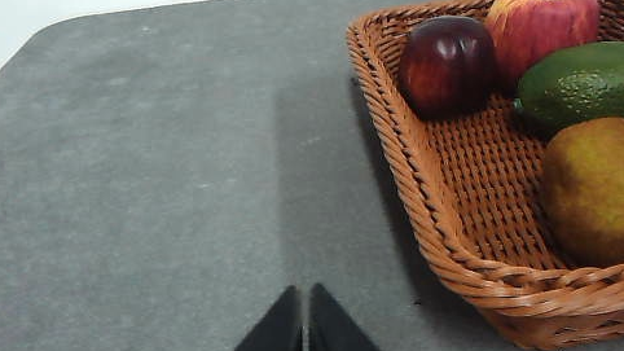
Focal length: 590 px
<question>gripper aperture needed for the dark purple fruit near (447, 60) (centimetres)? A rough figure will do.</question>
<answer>Close to 6 centimetres.</answer>
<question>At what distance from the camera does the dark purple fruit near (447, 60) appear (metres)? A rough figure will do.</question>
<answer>The depth is 0.35 metres.</answer>
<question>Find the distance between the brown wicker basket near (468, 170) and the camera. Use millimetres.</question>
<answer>336 millimetres.</answer>
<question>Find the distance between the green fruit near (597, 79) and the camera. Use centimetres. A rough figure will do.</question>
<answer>Approximately 32 centimetres.</answer>
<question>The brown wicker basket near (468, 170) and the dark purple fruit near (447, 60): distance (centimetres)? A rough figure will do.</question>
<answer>Just about 7 centimetres.</answer>
